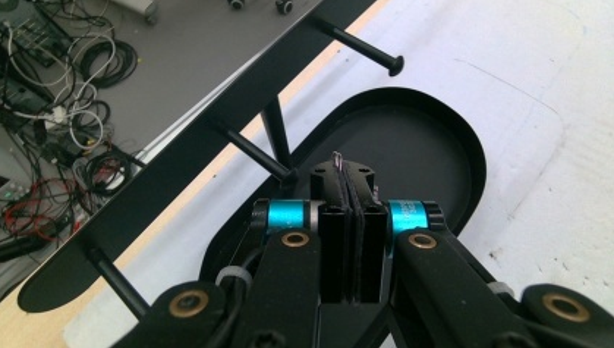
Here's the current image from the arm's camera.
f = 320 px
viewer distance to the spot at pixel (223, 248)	0.288 m
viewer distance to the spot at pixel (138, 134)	1.157 m
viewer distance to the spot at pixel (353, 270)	0.086 m
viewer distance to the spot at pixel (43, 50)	1.201 m
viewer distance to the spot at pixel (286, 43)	0.132 m
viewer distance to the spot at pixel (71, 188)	1.080 m
